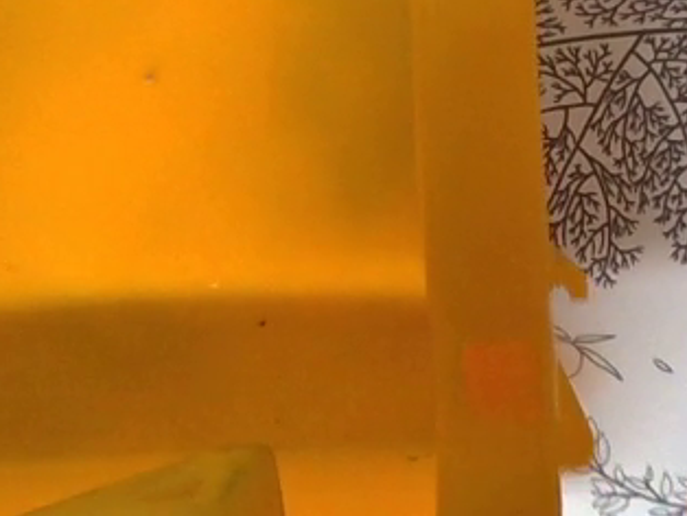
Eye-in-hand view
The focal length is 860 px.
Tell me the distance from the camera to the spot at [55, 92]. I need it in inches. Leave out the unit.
5.9
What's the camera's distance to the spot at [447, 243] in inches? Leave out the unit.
2.9
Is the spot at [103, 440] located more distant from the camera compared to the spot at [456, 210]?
yes
